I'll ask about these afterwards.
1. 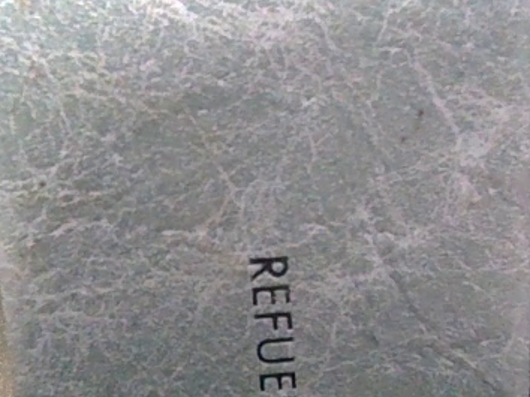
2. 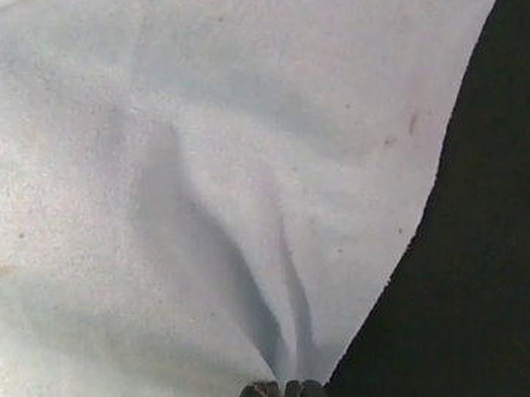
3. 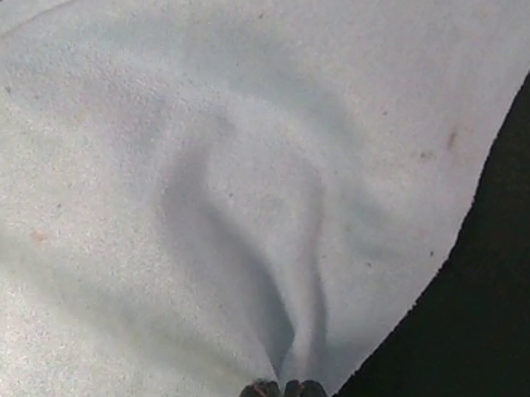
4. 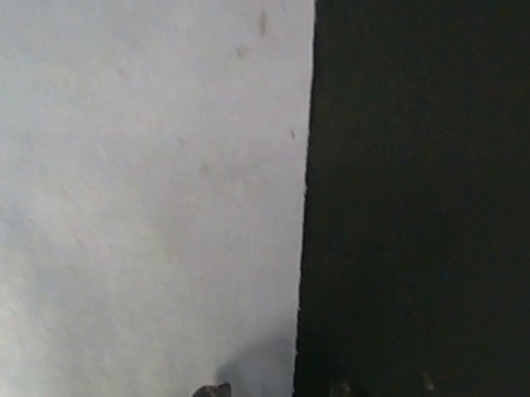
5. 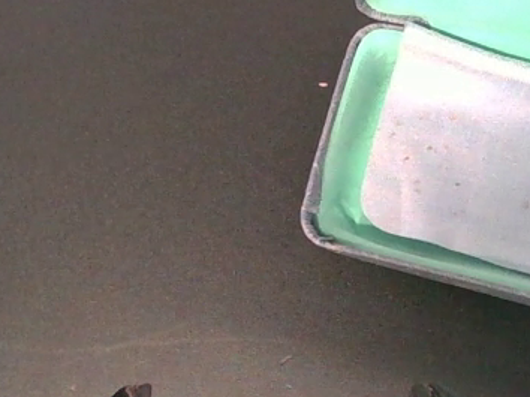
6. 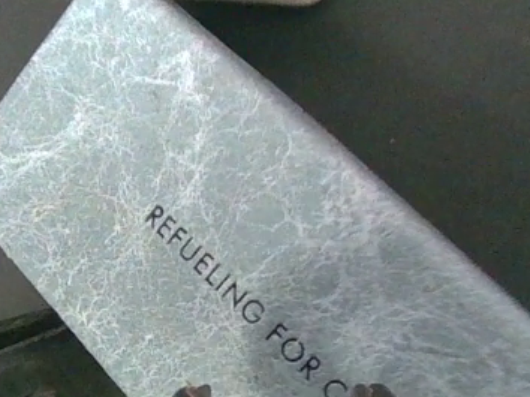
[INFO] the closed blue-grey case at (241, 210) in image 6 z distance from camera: 11.1 cm
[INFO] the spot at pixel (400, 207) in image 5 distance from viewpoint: 16.8 cm
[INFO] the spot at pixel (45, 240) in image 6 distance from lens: 12.5 cm
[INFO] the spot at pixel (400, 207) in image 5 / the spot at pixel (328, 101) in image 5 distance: 4.1 cm
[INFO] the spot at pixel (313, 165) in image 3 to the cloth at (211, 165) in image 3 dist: 1.7 cm
